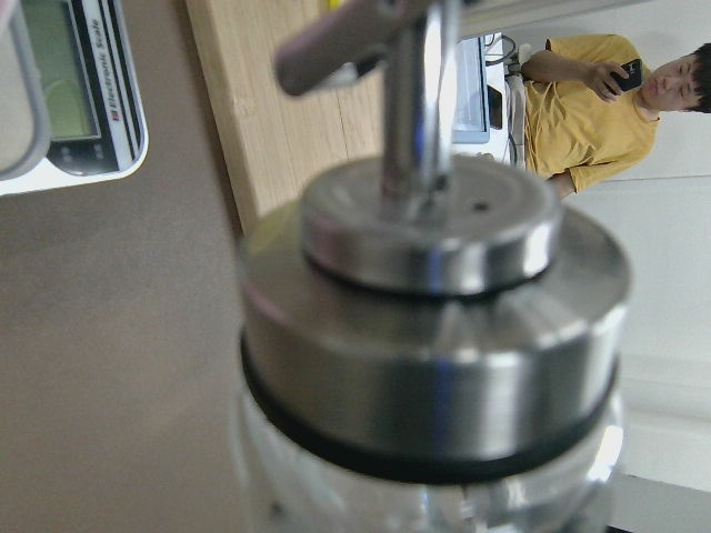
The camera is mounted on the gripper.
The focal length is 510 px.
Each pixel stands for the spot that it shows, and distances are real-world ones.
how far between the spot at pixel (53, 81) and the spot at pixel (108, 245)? approx. 7.6 cm
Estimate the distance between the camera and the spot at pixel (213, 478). approx. 30.3 cm
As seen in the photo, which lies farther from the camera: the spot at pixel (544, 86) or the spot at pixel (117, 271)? the spot at pixel (544, 86)
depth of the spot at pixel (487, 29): approx. 47.2 cm
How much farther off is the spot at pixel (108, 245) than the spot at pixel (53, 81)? approx. 4.3 cm
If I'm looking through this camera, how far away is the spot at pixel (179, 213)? approx. 27.7 cm
